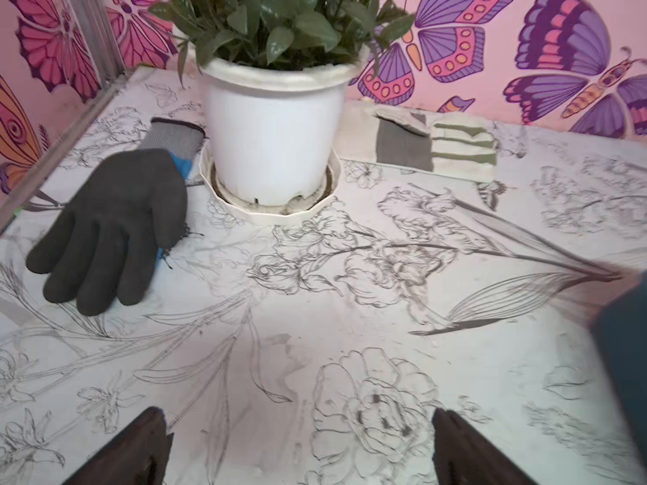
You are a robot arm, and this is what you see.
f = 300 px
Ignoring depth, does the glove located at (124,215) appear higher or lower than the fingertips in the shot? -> In the shot, the glove located at (124,215) appears higher than the fingertips.
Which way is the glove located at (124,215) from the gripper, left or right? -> Relative to the gripper, the glove located at (124,215) is on the left.
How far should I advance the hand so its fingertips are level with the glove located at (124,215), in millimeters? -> The forward offset of the glove located at (124,215) from the gripper's fingertips along the tool axis is 205 mm.
